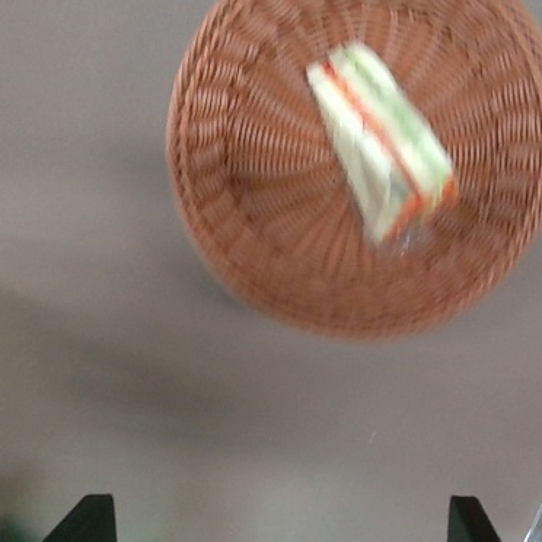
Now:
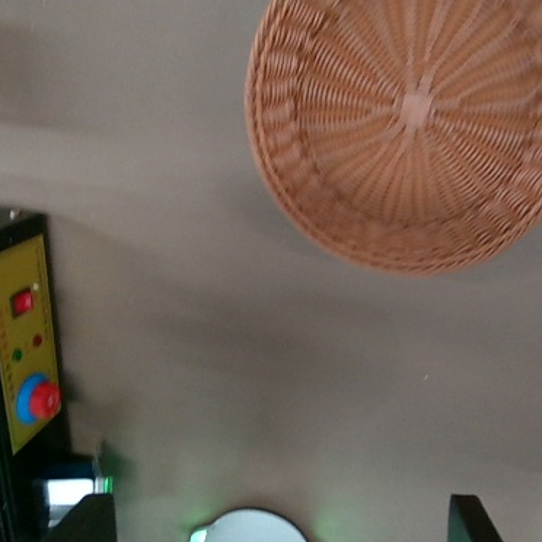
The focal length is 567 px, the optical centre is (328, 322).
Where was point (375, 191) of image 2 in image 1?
[317, 244]
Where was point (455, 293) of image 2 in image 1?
[404, 350]
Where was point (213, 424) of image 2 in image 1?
[135, 492]
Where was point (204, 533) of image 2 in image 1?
out of view
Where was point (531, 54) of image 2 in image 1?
[488, 101]
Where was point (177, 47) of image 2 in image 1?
[81, 73]
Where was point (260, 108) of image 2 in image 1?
[184, 153]
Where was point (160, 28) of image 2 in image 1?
[60, 50]
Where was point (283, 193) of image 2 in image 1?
[214, 247]
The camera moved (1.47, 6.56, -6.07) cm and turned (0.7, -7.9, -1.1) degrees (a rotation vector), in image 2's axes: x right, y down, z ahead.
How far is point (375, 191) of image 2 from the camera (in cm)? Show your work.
Same point in image 1: (317, 244)
Lens distortion: small
With the camera's turn undone = (317, 244) rotated by (-0.7, 7.9, 1.1) degrees = (397, 251)
Shift in y = 251 - 191 = 60 px
Pixels from centre = 251 - 322 = -71 px
Depth = (focal length * move down - pixels from centre * move ahead) / shift = (567 * 6.56 - (-71) * (-6.07)) / 60 = (3719.52 - 430.97) / 60 = 3288.55 / 60 = 54.8 cm
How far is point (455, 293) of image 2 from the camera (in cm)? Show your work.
Same point in image 1: (404, 350)
Lens distortion: small
With the camera's turn undone = (404, 350) rotated by (-0.7, 7.9, 1.1) degrees = (485, 360)
Shift in y = 360 - 293 = 67 px
Pixels from centre = 360 - 322 = 38 px
Depth = (focal length * move down - pixels from centre * move ahead) / shift = (567 * 6.56 - 38 * (-6.07)) / 67 = (3719.52 - (-230.66)) / 67 = 3950.18 / 67 = 59.0 cm
